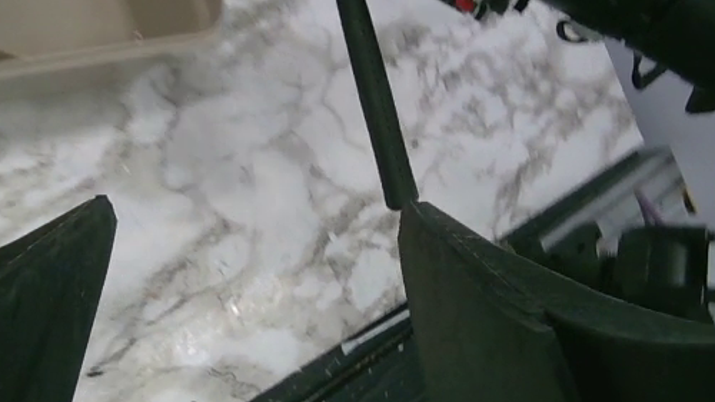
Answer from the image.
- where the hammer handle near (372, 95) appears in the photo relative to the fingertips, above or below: above
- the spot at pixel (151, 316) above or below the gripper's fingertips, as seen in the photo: below
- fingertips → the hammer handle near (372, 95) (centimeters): 15.3
